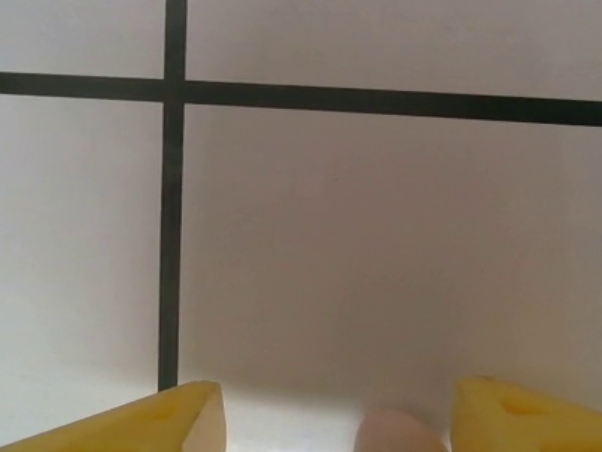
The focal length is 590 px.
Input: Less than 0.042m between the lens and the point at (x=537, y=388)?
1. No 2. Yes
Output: 1. No
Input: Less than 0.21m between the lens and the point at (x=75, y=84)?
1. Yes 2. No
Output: 1. Yes
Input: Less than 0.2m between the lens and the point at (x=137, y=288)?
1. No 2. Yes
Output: 2. Yes
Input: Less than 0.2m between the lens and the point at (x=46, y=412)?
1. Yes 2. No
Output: 1. Yes
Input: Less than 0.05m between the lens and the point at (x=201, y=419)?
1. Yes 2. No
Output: 2. No
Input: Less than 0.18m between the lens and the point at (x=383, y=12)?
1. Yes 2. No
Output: 1. Yes
